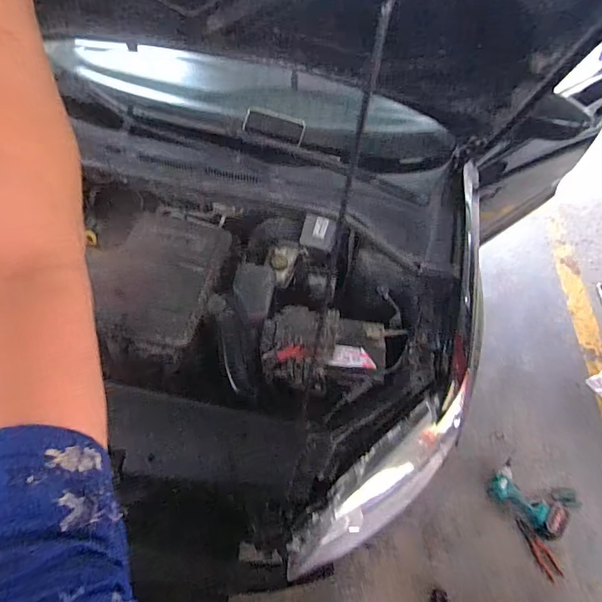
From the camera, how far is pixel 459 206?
3.779 ft

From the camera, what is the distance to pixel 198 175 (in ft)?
3.798

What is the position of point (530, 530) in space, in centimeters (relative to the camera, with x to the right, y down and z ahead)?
(78.6, 78.6, 144.6)

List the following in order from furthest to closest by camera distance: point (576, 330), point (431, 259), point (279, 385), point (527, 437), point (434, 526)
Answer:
point (576, 330) > point (527, 437) > point (434, 526) > point (431, 259) > point (279, 385)

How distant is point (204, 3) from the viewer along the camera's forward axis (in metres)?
0.864

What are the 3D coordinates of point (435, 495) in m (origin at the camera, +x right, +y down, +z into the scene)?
(0.472, 0.680, 1.481)

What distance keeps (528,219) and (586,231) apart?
37.7cm

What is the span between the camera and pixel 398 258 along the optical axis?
1088 mm

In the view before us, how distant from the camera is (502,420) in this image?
1692mm

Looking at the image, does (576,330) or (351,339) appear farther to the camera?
(576,330)

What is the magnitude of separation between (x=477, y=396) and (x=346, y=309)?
85.4 cm

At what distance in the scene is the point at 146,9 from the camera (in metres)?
0.875

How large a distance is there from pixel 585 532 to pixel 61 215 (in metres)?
1.844

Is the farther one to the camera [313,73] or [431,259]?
[431,259]

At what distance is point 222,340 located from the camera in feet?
3.249

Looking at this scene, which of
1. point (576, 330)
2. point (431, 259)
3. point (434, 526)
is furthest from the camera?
point (576, 330)

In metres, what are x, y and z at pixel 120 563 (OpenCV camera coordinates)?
(-0.091, 0.132, 0.213)

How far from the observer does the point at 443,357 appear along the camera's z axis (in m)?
0.991

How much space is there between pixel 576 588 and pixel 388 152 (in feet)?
4.853

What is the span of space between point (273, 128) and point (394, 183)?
36.0 centimetres

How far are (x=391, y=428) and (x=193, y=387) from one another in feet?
1.763

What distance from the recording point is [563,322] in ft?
6.646

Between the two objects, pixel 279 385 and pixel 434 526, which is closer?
pixel 279 385
